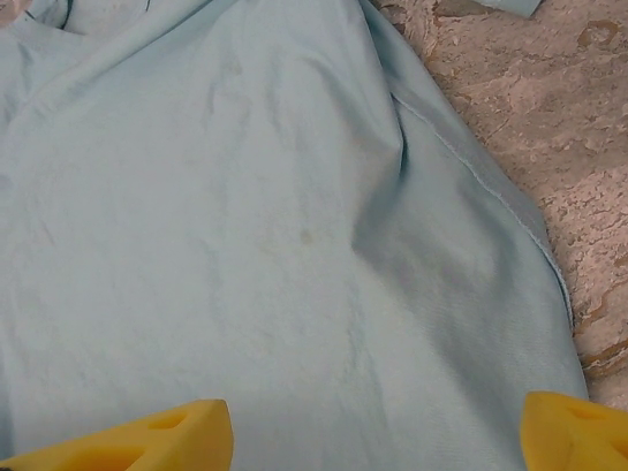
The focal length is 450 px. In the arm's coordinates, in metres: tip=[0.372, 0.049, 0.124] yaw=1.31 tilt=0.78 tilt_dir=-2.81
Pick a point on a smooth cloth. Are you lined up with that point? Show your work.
Smooth cloth: pixel (255, 217)
Going straight down, the gripper lands at: (498, 372)
Offset right in the image: about -0.133 m
Offset up in the image: about 0.084 m
Image right, in the arm's axes = (cos(yaw), sin(yaw)) = (cos(1.31), sin(1.31)) = (0.258, 0.966)
Image up, in the arm's axes = (-sin(yaw), cos(yaw)) = (-0.966, 0.258)
Move = offset right * image right + offset up * image up = -0.133 * (0.258, 0.966) + 0.084 * (-0.966, 0.258) = (-0.115, -0.107) m
New position = tip + move = (0.372, 0.049) + (-0.115, -0.107) = (0.257, -0.058) m
Length of the move = sqrt((-0.115)^2 + (-0.107)^2) = 0.157 m
Lined up (within 0.02 m)? 0.157 >= 0.02, so no
